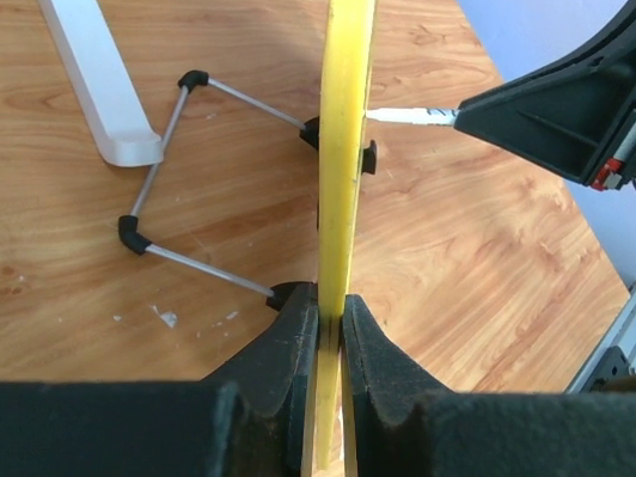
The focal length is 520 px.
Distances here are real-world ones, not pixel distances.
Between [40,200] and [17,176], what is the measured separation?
17mm

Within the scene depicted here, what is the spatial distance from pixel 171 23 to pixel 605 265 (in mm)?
619

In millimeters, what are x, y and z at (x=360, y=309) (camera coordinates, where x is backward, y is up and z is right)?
(-121, -16, 10)

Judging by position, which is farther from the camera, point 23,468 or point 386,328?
point 386,328

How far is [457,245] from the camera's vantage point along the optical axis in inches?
19.76

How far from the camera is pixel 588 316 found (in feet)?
1.981

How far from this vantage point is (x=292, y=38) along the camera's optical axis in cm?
47.9

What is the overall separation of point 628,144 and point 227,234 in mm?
245

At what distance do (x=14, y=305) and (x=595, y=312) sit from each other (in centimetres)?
61.1

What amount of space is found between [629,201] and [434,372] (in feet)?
1.668

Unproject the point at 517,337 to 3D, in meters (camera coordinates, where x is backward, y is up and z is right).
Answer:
(-0.499, -0.097, 0.195)

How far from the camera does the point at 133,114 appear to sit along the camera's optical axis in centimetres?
32.3

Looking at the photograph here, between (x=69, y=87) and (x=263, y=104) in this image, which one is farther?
(x=263, y=104)

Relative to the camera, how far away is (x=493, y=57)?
2.657 feet

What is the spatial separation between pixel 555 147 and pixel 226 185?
0.699ft

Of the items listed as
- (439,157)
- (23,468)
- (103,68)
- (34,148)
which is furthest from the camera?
(439,157)

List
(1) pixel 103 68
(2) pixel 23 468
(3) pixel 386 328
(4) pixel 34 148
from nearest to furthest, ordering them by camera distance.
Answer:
(2) pixel 23 468, (4) pixel 34 148, (1) pixel 103 68, (3) pixel 386 328

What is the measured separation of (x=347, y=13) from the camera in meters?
0.074

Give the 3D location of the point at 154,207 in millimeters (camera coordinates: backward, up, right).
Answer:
(-323, 19, -101)

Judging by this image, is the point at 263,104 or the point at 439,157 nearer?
the point at 263,104

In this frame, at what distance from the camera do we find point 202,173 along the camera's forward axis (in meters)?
0.356

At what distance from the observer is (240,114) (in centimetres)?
40.0

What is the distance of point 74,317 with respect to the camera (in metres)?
0.271
